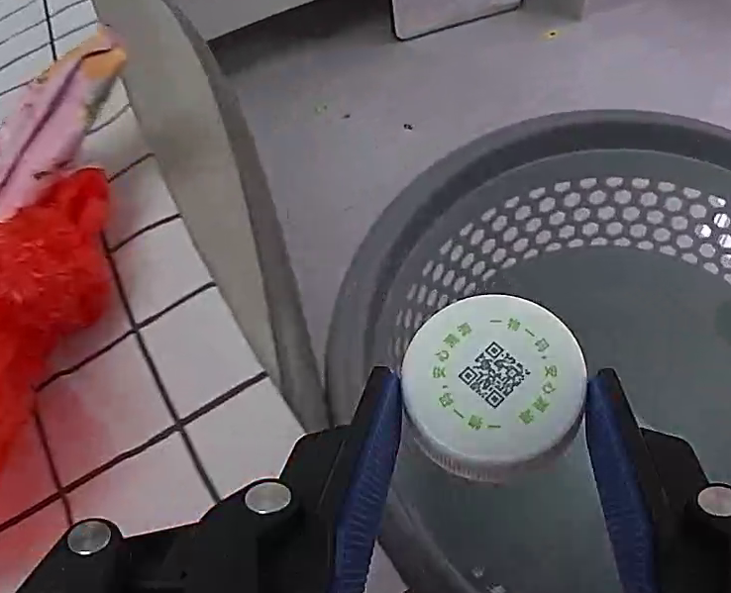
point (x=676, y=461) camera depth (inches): 3
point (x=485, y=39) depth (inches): 58
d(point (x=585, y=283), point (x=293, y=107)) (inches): 45
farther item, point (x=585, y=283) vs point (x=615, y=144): point (x=585, y=283)
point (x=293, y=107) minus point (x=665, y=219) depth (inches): 42
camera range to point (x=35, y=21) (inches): 13
